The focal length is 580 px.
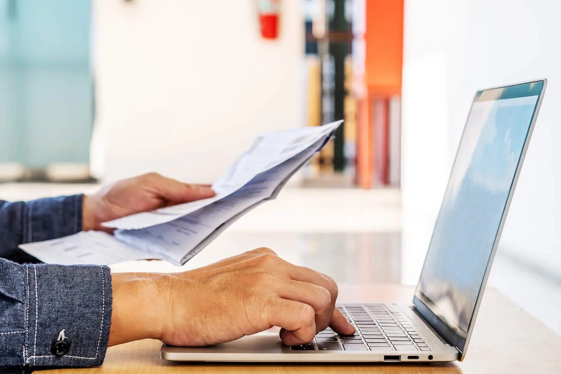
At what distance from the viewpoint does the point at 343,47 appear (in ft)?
18.3

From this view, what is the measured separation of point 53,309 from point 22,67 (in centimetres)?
423

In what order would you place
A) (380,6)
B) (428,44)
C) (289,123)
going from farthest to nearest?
(289,123)
(380,6)
(428,44)

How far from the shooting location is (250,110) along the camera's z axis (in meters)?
4.17

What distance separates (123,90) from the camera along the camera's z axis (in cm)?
414

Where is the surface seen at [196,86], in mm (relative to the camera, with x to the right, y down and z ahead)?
(-592, -712, 4141)

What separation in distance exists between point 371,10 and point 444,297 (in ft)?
10.9

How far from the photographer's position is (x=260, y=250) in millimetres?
455

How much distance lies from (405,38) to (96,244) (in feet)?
8.21

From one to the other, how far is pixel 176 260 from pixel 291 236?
1.53m

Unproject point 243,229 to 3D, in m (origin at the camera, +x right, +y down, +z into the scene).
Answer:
(-0.14, 0.16, 2.26)

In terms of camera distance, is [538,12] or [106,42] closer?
[538,12]

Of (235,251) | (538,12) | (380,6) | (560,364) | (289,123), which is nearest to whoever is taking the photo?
(560,364)

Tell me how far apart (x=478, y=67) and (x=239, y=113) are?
316 cm

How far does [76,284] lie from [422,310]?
0.91 ft

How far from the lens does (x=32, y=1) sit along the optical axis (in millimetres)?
4086

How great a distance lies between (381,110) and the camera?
4918 mm

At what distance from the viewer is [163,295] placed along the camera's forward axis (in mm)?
401

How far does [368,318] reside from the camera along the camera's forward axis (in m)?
0.47

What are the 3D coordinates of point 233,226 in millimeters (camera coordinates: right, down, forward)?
(-186, 157, 2312)

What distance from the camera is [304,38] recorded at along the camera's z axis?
166 inches

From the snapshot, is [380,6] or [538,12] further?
[380,6]

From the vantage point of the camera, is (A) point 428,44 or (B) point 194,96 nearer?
(A) point 428,44
